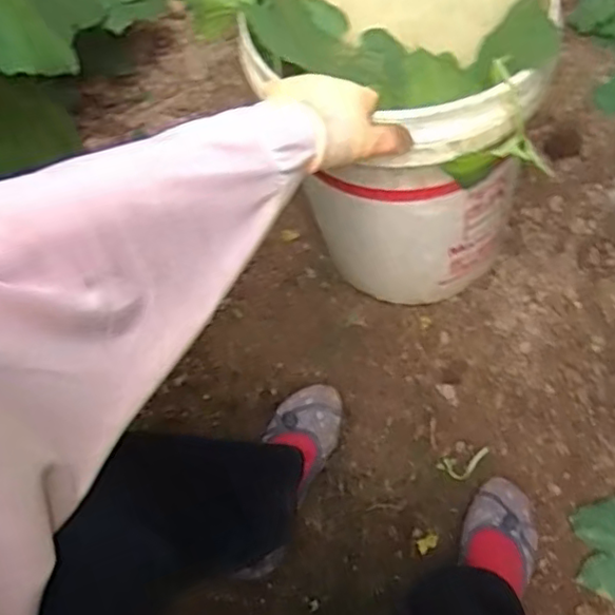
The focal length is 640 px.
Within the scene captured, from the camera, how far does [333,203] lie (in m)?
0.728

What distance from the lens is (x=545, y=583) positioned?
27.10 inches

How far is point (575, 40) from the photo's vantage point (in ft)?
3.277

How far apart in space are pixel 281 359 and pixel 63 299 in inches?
21.14

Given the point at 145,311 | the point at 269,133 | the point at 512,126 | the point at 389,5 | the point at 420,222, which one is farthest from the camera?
the point at 389,5

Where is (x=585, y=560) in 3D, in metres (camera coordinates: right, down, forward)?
(0.319, 0.291, 0.677)

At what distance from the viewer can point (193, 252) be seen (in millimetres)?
428

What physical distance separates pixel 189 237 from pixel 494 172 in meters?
0.386

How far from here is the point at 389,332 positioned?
0.881 m

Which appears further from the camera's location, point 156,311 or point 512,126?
point 512,126

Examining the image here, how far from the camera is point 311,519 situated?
0.796m

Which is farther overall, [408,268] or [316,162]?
[408,268]

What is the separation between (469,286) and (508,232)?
11.1 centimetres

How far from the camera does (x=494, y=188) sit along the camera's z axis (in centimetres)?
70.6

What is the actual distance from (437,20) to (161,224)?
1.790 ft

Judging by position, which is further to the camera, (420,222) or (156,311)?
(420,222)

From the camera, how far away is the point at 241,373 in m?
0.891

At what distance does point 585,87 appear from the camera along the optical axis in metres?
0.946

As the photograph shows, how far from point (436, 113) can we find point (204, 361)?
486 millimetres

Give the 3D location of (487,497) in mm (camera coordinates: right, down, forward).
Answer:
(214, 226, 725)

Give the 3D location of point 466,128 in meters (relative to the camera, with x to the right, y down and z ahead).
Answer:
(0.144, -0.160, 0.580)

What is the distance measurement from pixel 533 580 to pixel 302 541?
28.6cm

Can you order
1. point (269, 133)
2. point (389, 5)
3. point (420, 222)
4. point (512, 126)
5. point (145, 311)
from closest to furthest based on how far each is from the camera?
point (145, 311) < point (269, 133) < point (512, 126) < point (420, 222) < point (389, 5)
